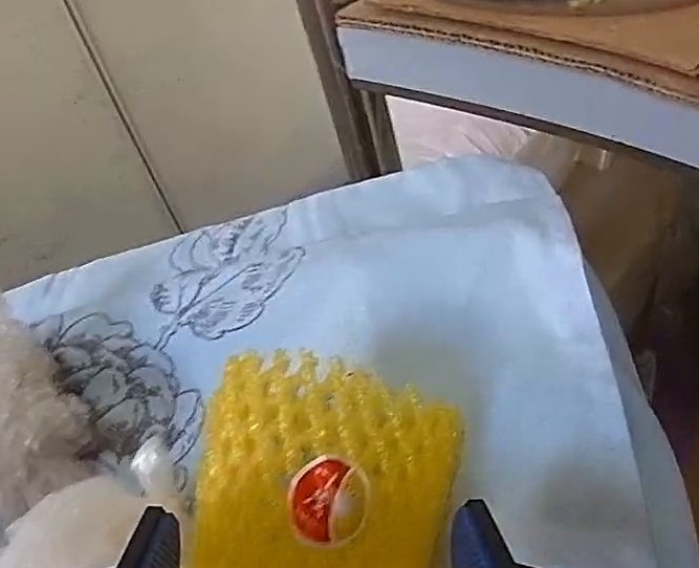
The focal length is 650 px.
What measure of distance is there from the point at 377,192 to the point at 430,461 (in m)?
0.116

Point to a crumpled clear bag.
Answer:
[8,416]

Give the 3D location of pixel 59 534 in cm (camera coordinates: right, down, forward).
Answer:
(-6.1, 5.2, 11.9)

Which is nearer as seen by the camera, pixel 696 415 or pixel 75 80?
pixel 696 415

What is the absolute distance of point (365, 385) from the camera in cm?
14.2

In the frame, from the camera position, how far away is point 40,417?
0.164 meters

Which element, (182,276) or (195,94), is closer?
(182,276)

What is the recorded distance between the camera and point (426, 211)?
0.214m

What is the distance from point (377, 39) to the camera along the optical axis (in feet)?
1.092

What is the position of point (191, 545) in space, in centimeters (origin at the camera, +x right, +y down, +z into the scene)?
(-3.4, 5.7, 13.0)

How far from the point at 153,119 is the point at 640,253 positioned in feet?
2.002

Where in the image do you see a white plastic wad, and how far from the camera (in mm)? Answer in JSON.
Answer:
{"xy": [61, 552], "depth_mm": 116}

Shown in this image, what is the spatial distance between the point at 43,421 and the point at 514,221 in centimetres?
15.2

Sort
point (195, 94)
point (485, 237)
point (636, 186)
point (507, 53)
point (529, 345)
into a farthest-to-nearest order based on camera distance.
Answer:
point (195, 94), point (636, 186), point (507, 53), point (485, 237), point (529, 345)

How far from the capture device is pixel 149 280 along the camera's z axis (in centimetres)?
22.9

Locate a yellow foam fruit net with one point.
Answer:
[312,531]

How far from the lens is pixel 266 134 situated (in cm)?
93.3

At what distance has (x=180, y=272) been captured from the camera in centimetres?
22.8

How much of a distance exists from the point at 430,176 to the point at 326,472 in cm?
13.2

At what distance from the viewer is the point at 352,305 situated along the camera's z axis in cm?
19.3
